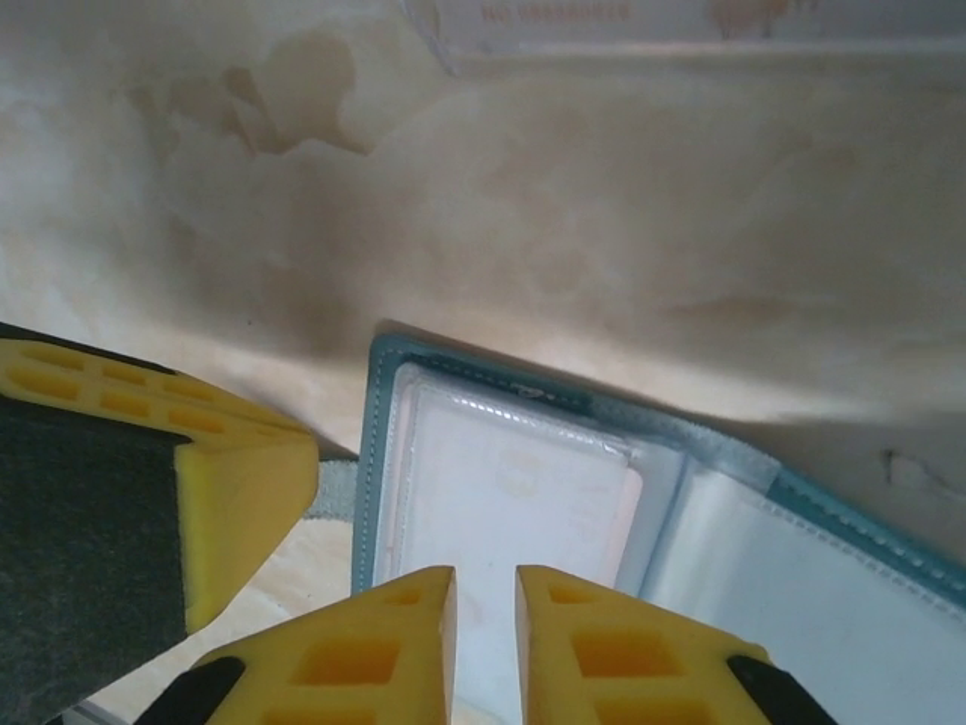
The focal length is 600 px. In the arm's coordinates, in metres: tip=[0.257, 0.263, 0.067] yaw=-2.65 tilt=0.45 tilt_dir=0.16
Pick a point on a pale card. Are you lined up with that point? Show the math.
Pale card: pixel (521, 484)
Spot straight below the gripper: (568, 473)
Error right in the picture: about -0.010 m
Error up in the picture: about -0.005 m
Picture right, in the arm's axes = (cos(yaw), sin(yaw)) = (cos(-2.65), sin(-2.65)) = (-0.882, -0.472)
Picture up, in the arm's axes = (-sin(yaw), cos(yaw)) = (0.472, -0.882)
Move = error right * picture right + error up * picture up = -0.010 * (-0.882, -0.472) + (-0.005) * (0.472, -0.882) = (0.006, 0.009) m
Target = tip + move = (0.257, 0.263) + (0.006, 0.009) = (0.263, 0.272) m
Distance to move = sqrt(0.006^2 + 0.009^2) = 0.011 m
Lined up (within 0.02 m)? 0.011 < 0.02, so yes
